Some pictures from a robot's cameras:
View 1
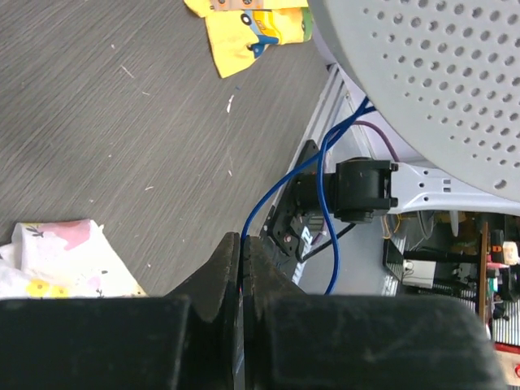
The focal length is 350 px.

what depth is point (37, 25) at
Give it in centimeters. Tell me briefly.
Looks like 26.9 cm.

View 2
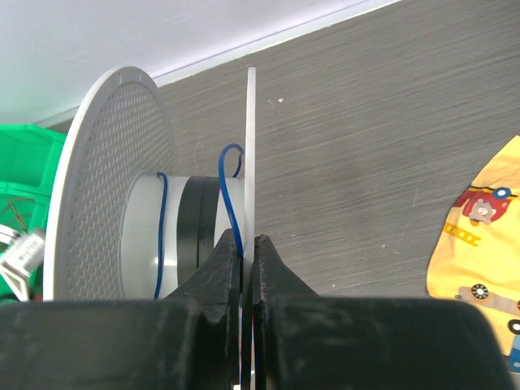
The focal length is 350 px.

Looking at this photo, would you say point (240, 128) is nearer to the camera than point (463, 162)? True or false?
false

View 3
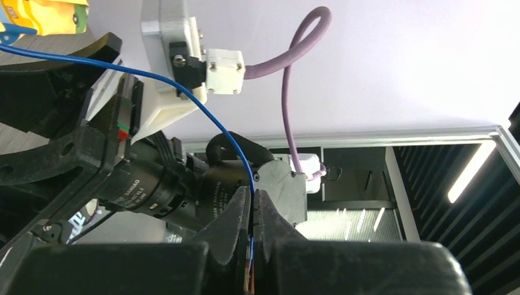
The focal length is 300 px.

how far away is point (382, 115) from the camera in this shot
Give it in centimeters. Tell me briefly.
Roughly 76.9 cm from the viewpoint.

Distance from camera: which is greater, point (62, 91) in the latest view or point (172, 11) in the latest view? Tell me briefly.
Point (62, 91) in the latest view is the farther one.

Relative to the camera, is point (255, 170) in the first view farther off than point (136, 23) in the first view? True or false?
true

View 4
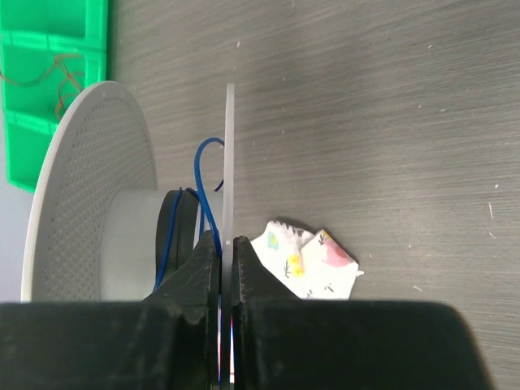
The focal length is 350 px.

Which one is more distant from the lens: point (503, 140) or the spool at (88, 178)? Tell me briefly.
Point (503, 140) is further.

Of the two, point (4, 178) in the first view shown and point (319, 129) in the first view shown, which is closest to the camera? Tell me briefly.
Point (4, 178) in the first view shown, it seems.

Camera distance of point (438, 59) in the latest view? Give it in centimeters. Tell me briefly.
Point (438, 59) in the latest view sits about 36.1 cm away.

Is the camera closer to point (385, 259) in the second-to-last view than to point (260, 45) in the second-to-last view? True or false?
true

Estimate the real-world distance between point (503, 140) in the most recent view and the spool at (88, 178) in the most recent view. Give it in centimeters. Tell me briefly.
It comes to 37.2 cm.

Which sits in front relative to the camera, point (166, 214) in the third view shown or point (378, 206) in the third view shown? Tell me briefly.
It looks like point (166, 214) in the third view shown is nearer.

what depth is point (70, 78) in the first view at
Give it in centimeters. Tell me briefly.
The camera is 28.9 cm from point (70, 78) in the first view.

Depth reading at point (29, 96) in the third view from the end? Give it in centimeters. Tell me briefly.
Around 68.2 cm.

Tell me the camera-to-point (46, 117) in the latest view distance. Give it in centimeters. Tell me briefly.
About 53.6 cm.

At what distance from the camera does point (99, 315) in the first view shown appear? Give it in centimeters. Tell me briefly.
It's 3.3 cm away.

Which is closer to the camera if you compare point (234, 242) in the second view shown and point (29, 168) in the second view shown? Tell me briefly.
point (234, 242) in the second view shown

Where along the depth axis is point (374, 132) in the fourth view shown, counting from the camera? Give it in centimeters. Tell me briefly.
39.9 cm.

